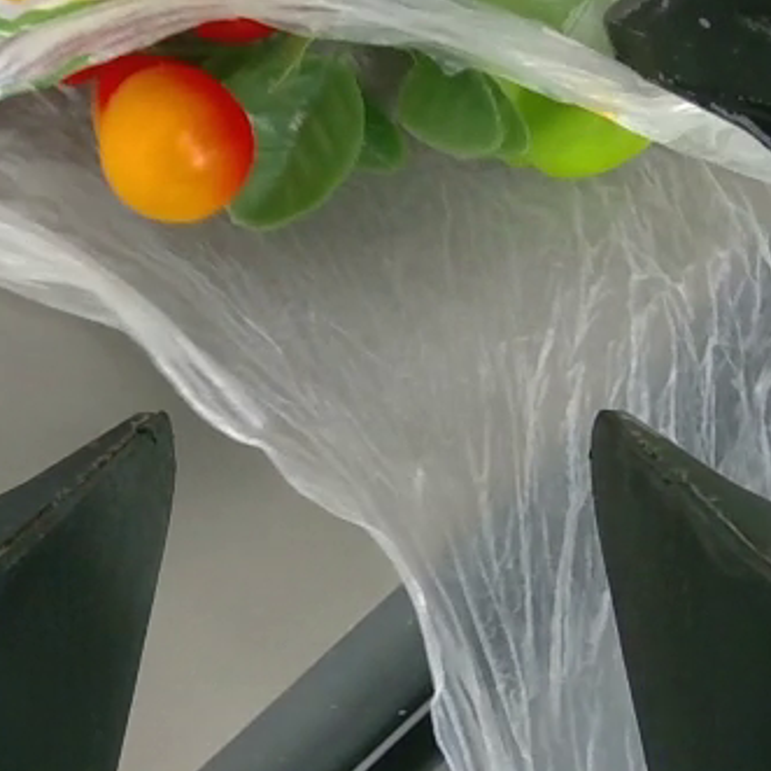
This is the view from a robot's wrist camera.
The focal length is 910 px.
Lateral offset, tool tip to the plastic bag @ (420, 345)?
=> 0.9 centimetres to the right.
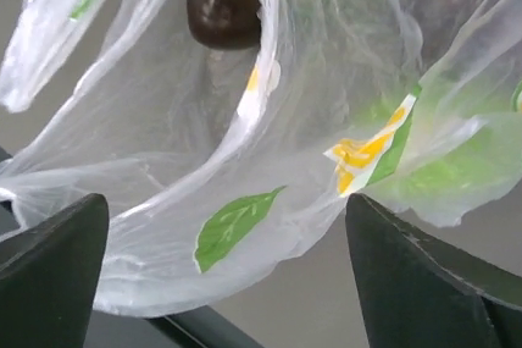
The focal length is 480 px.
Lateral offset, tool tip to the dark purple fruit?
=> 0.5 centimetres to the left.
